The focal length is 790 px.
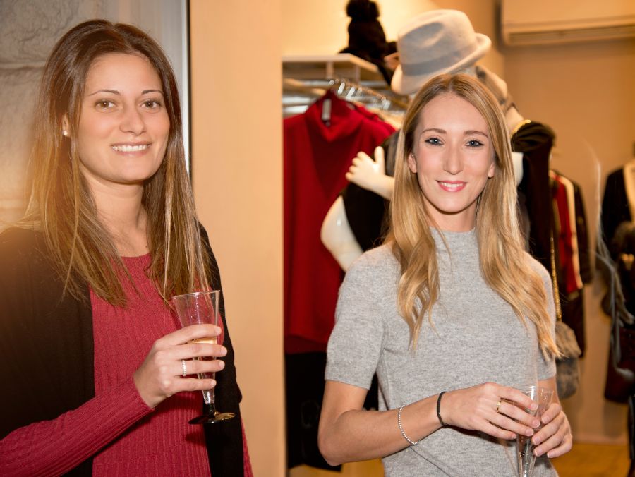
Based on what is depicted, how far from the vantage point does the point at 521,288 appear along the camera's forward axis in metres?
1.76

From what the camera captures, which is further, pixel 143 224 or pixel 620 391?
pixel 620 391

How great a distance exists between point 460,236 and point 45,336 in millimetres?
929

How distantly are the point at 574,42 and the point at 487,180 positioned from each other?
5.28 ft

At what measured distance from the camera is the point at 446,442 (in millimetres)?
1622

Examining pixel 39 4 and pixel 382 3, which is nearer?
pixel 39 4

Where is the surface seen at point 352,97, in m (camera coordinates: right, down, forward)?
(0.17, -0.68, 3.82)

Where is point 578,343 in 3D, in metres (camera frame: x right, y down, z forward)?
(1.11, 0.45, 3.37)

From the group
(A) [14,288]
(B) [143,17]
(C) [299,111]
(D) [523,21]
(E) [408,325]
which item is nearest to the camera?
(A) [14,288]

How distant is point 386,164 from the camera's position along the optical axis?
115 inches

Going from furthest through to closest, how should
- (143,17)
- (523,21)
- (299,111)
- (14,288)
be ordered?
(299,111), (523,21), (143,17), (14,288)

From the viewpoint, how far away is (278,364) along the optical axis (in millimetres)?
3148

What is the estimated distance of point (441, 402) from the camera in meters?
1.52

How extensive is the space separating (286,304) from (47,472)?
2.17 meters

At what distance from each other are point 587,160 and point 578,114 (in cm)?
21

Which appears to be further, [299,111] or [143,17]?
[299,111]

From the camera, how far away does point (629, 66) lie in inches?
125

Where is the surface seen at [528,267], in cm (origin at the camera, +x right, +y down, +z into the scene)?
(49, 7, 184)

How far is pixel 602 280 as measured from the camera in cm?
330

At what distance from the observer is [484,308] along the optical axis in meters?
1.71

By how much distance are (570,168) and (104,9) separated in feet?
7.32

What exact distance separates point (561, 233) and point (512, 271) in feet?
7.38

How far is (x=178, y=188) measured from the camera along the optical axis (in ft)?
5.72
